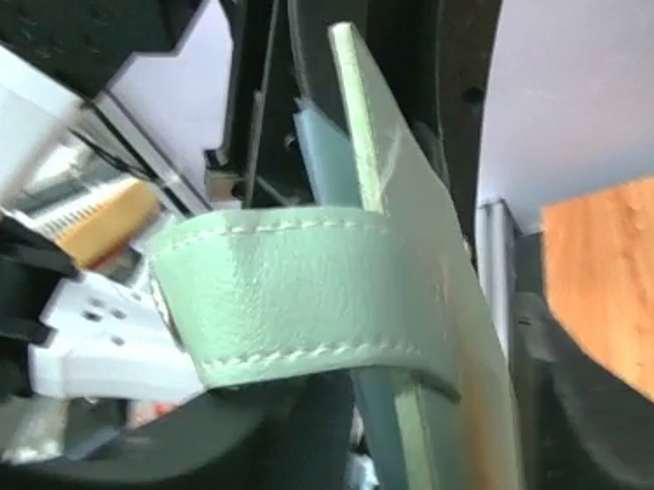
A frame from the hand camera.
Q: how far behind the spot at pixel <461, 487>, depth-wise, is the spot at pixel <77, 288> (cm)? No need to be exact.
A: 38 cm
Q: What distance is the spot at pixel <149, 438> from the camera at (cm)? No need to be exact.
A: 8 cm
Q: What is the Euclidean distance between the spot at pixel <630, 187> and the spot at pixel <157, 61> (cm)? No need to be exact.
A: 45 cm
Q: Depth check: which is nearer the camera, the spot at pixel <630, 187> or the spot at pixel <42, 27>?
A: the spot at pixel <42, 27>
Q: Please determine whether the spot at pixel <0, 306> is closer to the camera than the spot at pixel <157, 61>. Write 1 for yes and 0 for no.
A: 1
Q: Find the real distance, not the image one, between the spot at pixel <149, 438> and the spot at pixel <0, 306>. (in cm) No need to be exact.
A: 40 cm
